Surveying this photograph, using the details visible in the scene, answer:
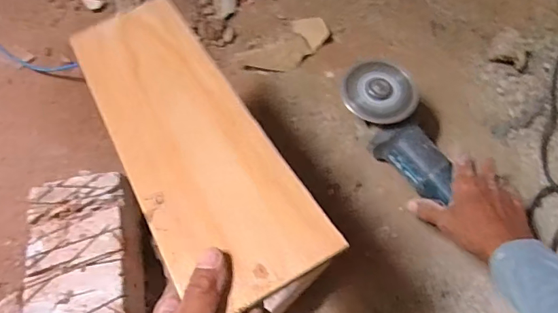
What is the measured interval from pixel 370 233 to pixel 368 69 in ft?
0.732

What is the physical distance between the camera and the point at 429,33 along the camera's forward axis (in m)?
0.775

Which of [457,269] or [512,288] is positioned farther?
[457,269]

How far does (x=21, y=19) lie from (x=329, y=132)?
58.4 cm

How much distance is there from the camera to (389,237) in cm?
60.9

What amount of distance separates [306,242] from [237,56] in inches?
20.41

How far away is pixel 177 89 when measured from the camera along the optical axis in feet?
1.468

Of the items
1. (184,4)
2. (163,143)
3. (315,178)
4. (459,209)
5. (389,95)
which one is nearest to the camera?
(163,143)

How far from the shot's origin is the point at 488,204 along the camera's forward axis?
0.503 m

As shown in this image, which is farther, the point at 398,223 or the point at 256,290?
the point at 398,223

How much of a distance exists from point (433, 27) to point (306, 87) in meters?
0.254

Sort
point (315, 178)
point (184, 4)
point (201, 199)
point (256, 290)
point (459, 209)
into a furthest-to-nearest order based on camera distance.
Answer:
point (184, 4) → point (315, 178) → point (459, 209) → point (201, 199) → point (256, 290)

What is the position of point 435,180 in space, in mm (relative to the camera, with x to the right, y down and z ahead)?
(199, 30, 573)

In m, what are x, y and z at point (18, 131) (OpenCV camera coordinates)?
(-0.410, -0.040, 0.706)

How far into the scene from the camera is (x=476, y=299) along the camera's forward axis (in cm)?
58.7

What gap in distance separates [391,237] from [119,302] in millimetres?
355

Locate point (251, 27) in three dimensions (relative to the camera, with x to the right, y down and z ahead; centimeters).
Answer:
(-5.0, -23.7, 82.6)

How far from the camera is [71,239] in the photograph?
555mm

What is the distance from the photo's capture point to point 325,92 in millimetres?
725

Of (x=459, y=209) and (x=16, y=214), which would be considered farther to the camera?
(x=16, y=214)

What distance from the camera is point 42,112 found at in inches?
28.50

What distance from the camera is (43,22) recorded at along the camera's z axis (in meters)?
0.793

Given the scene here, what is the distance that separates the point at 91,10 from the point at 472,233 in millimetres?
716
